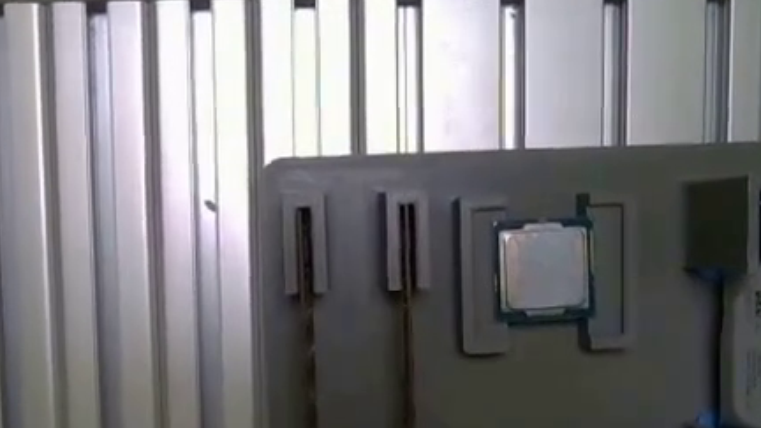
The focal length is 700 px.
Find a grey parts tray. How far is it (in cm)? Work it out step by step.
Pixel: (559, 418)
Edges: (265, 379), (714, 377)
Apparent span = √((714 - 265)² + (379 - 377)²) = 449 px
Physical span ≈ 17.2 cm
Distance = focal length · physical span / apparent span = 700 · 17.2 / 449 = 26.8 cm
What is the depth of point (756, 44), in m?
0.263
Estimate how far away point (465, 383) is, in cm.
26.6
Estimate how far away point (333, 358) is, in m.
0.265
